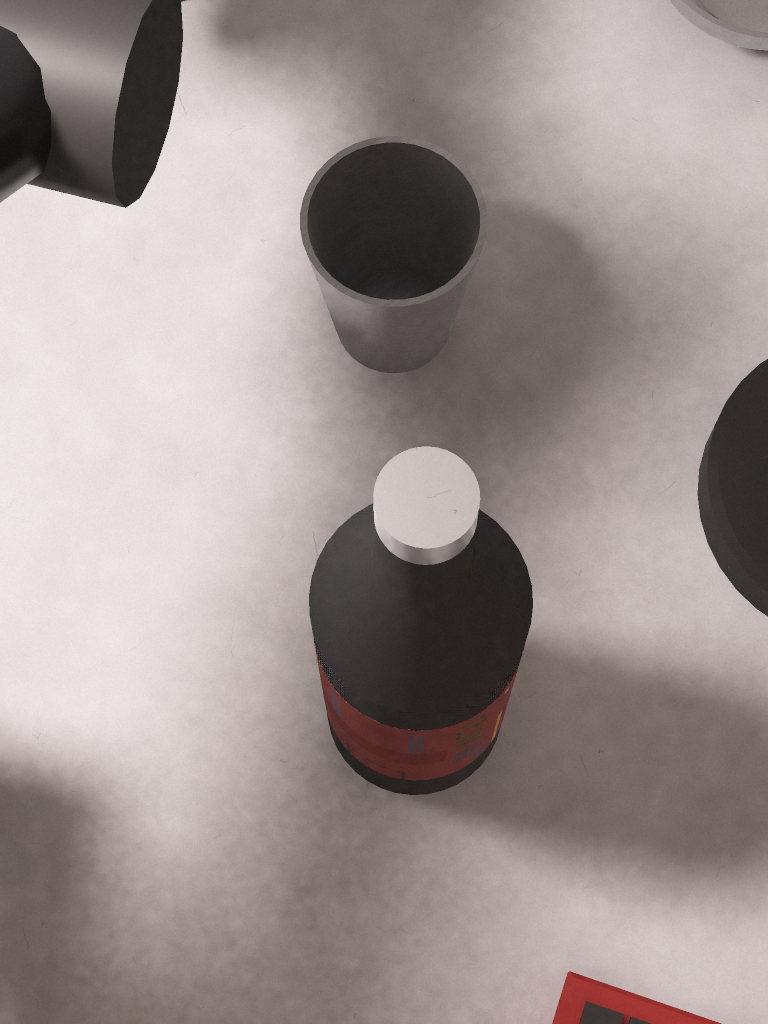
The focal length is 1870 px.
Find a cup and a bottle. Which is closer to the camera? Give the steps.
Cup: pixel (393, 247), depth ≈ 85.2 cm
Bottle: pixel (419, 626), depth ≈ 58.7 cm
Comparison: 58.7 < 85.2
Closer to the camera: bottle
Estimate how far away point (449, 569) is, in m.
0.549
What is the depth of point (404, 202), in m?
0.818
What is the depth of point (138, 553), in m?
0.833
